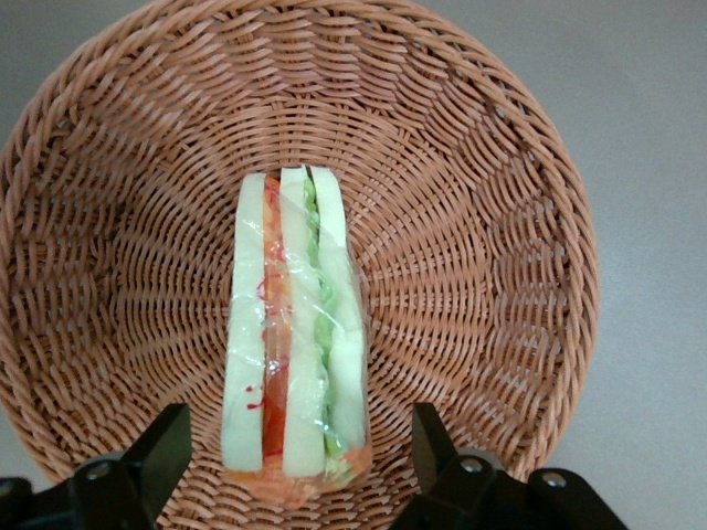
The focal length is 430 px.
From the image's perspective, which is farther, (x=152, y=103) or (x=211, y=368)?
(x=211, y=368)

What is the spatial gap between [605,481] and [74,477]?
0.954 feet

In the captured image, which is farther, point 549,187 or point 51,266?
point 51,266

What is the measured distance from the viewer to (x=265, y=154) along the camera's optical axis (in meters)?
0.234

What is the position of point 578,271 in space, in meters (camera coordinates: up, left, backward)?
(0.000, -0.102, -0.195)

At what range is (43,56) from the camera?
0.244 metres

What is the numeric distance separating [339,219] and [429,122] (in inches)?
2.97

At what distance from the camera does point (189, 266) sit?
0.241 metres

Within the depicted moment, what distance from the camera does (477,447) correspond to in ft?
0.738

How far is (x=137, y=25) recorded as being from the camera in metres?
0.189

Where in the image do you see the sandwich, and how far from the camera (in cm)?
(293, 353), 14.8 cm

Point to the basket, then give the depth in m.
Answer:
(497, 221), 0.229 m

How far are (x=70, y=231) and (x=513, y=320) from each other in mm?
239

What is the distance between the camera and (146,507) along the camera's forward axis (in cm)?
11.3

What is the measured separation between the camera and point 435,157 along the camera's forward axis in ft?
0.769

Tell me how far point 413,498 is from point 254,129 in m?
0.201

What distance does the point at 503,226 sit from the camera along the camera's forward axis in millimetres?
228

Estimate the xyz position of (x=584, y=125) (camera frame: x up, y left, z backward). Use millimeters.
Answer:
(83, -130, -243)
